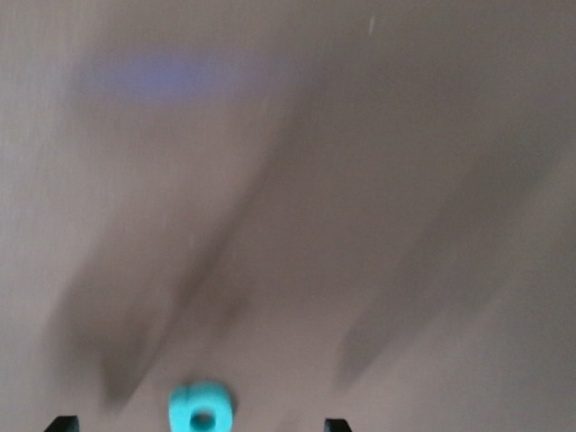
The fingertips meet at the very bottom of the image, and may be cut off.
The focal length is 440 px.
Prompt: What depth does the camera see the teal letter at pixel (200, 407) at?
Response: 17.3 centimeters

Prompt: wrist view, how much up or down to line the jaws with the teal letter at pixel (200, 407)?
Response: up by 0.5 centimeters

